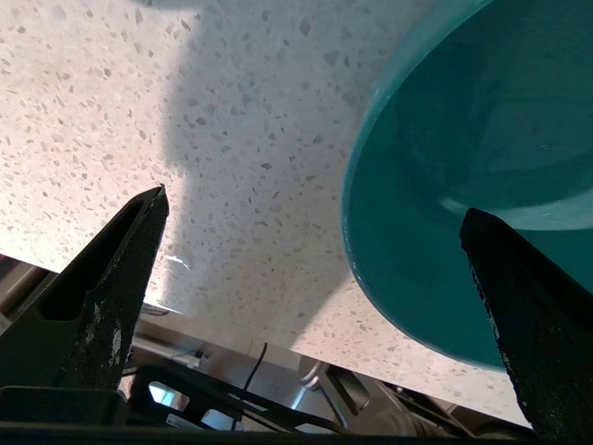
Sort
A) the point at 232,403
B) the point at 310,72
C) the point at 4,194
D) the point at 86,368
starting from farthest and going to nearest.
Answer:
the point at 232,403, the point at 4,194, the point at 310,72, the point at 86,368

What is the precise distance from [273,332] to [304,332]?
0.057 feet

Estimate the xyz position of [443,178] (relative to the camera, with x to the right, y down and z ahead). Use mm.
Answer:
(53, -16, 148)

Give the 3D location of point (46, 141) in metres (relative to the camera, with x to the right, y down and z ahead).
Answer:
(-0.113, -0.036, 0.175)

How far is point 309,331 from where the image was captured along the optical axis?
0.215 m

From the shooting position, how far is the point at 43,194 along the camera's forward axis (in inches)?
7.53

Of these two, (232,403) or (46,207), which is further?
(232,403)

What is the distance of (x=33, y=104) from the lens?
166mm

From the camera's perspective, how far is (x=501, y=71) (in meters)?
0.126

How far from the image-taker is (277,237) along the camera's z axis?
0.609ft

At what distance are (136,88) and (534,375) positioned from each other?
0.158m

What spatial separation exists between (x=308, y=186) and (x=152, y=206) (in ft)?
0.254

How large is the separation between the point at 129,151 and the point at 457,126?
0.432ft

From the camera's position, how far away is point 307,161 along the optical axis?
0.164 metres

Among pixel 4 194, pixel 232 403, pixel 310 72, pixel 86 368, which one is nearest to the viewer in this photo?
pixel 86 368

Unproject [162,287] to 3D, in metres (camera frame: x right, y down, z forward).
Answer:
(-0.072, 0.035, 0.212)

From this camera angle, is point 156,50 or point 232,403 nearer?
point 156,50

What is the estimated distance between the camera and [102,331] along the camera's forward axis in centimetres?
7.8

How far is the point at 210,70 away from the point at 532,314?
0.422ft

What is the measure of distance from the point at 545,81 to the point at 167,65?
12.8 centimetres

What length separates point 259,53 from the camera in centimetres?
14.4

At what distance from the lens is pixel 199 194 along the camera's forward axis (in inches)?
7.05
